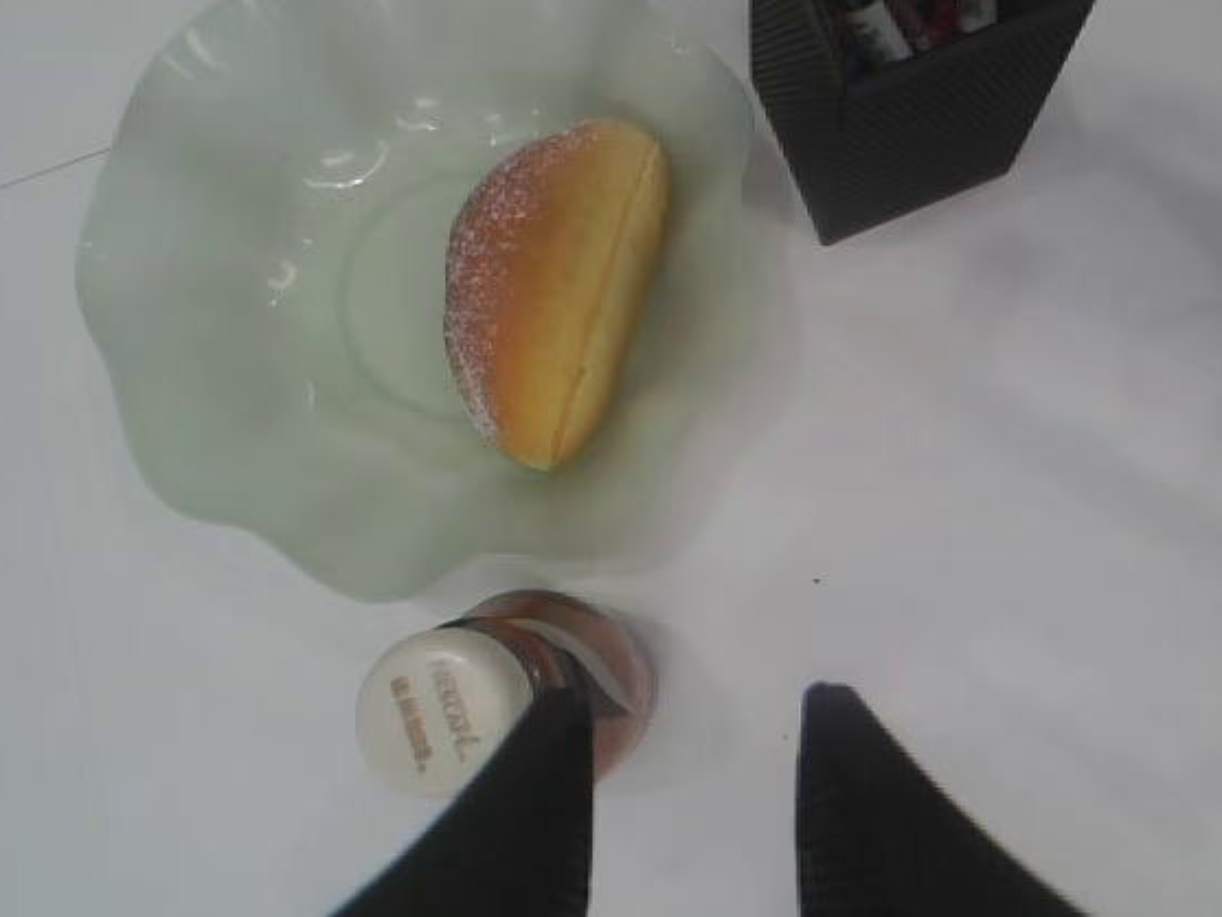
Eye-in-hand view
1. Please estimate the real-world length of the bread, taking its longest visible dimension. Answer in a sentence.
I'd guess 0.108 metres.
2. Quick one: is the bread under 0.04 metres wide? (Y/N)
N
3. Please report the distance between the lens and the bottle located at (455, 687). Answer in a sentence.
The camera is 0.202 metres from the bottle located at (455, 687).
